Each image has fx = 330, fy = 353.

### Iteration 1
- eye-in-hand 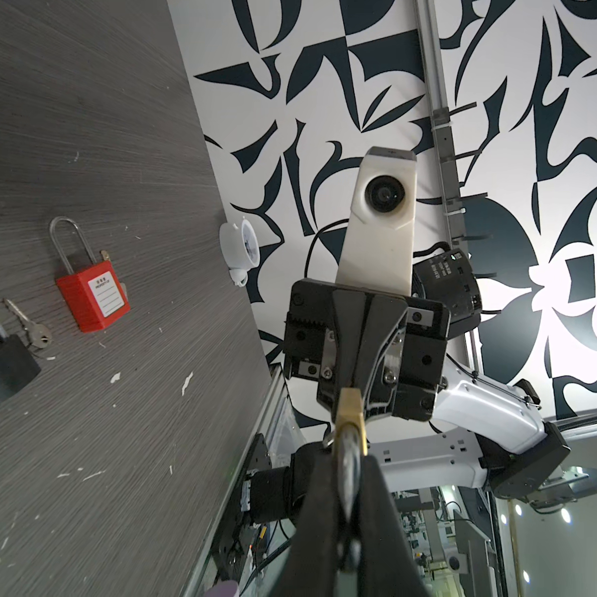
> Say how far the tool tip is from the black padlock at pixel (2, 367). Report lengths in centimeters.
23.1 cm.
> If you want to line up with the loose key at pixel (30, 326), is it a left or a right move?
Left.

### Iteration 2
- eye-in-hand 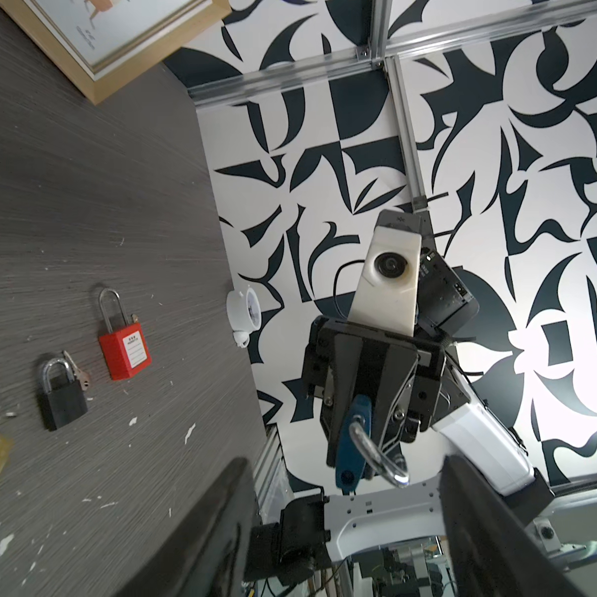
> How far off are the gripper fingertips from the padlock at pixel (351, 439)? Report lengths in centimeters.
7.3 cm.

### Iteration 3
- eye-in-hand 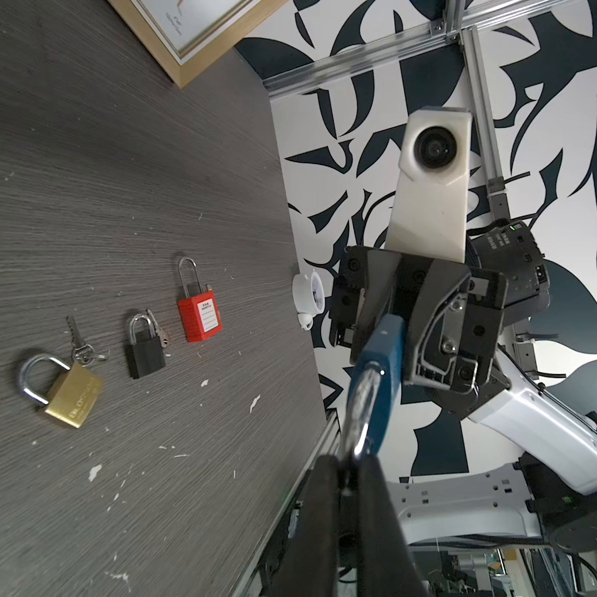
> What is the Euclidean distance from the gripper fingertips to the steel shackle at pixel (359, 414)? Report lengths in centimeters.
1.9 cm.

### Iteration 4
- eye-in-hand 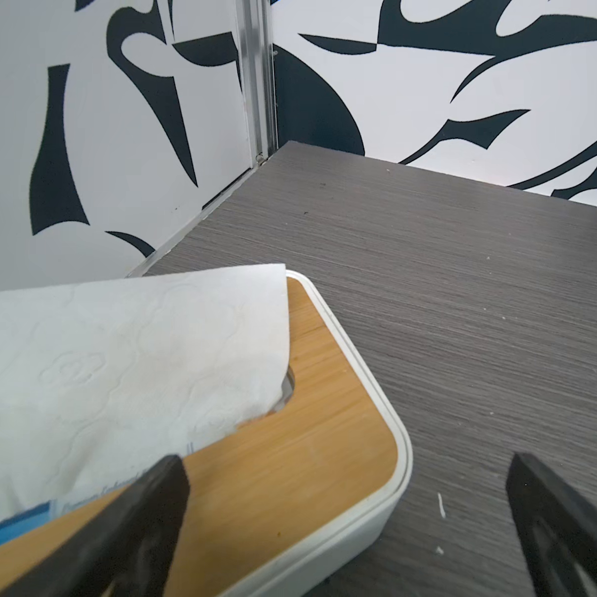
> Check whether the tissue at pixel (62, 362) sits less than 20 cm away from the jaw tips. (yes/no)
Yes.
